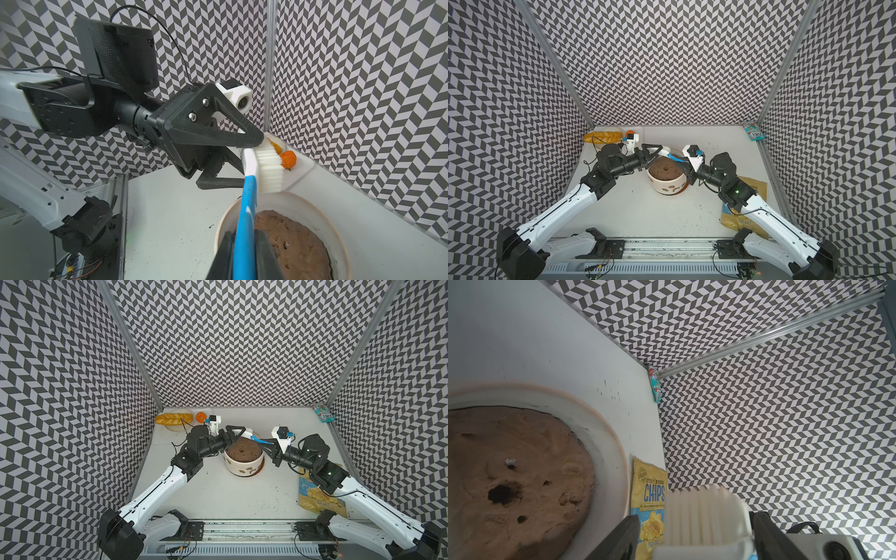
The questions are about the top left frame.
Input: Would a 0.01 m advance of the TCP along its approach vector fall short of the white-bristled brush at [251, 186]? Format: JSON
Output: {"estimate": true}
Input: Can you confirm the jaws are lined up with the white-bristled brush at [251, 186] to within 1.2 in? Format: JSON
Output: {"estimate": true}
